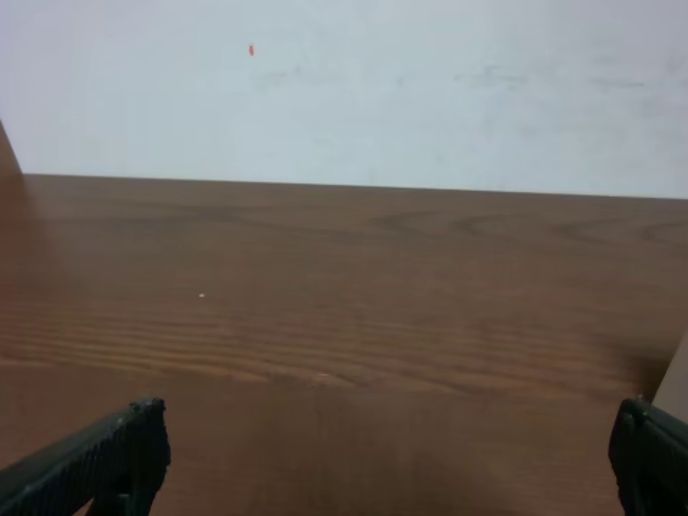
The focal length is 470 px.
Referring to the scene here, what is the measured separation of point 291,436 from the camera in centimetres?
29.1

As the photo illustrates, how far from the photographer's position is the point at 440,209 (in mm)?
553

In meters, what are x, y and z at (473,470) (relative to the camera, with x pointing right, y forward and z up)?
(0.075, 0.263, -0.123)

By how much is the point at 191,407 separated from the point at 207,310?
10.6 centimetres

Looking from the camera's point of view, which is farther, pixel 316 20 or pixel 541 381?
pixel 316 20

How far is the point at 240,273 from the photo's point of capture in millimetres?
451

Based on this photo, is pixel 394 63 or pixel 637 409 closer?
pixel 637 409

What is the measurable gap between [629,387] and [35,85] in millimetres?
735

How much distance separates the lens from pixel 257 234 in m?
0.52

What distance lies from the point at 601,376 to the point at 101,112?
0.64 m

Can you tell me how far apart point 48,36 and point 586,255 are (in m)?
0.67

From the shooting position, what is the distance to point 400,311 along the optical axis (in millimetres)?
391

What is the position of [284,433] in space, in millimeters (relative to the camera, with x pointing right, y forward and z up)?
(-36, 292, -109)

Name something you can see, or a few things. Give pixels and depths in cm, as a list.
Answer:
- pale wall (423,86): 54.5 cm

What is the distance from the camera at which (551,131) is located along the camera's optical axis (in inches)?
21.51

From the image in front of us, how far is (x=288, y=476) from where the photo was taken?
0.27 meters

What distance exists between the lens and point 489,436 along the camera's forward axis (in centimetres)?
28.2

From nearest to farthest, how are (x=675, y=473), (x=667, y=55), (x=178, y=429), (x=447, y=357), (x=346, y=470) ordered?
1. (x=675, y=473)
2. (x=346, y=470)
3. (x=178, y=429)
4. (x=447, y=357)
5. (x=667, y=55)
